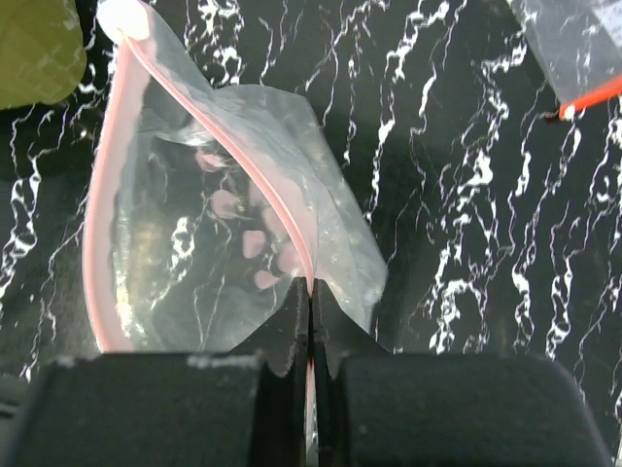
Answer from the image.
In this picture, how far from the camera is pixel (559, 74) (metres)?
0.458 metres
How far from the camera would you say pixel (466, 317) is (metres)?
0.441 metres
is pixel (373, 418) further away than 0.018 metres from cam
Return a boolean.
True
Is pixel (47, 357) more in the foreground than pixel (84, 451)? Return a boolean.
False
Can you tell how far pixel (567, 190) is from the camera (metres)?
0.460 metres
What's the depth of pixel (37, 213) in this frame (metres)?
0.386 metres
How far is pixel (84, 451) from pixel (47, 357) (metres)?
0.451 metres
